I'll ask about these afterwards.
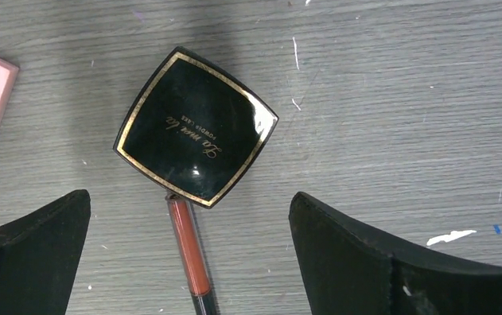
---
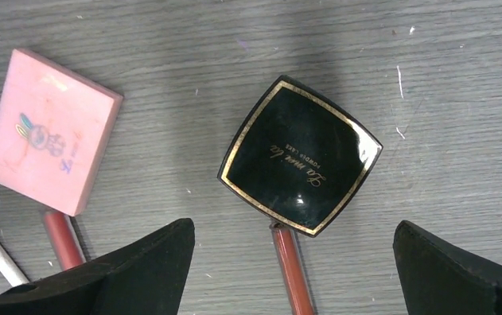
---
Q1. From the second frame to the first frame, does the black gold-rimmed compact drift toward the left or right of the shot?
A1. left

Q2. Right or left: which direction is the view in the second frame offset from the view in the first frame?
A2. left

